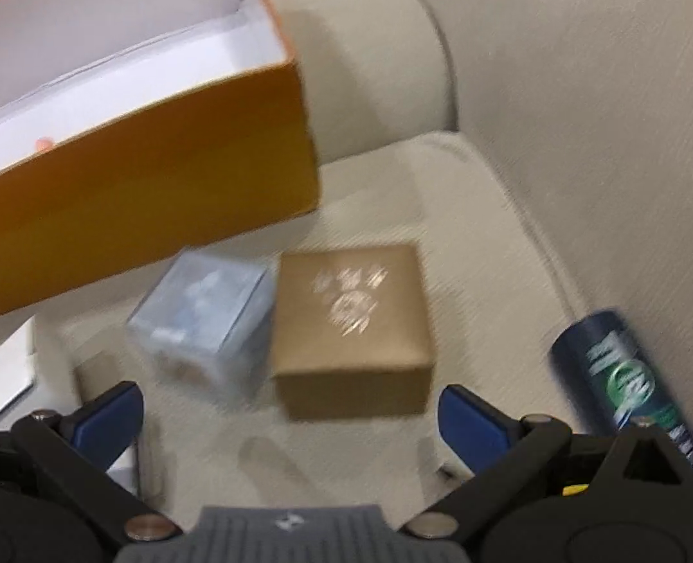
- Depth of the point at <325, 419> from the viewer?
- Approximately 18.5 cm
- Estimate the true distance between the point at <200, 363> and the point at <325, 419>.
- Approximately 5.4 cm
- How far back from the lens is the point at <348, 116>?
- Approximately 33.1 cm
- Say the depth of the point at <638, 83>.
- Approximately 16.8 cm
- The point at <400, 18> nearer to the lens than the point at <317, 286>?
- No
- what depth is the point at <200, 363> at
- Approximately 16.7 cm
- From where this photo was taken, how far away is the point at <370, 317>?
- Approximately 16.5 cm
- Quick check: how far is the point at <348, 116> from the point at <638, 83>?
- Approximately 20.9 cm
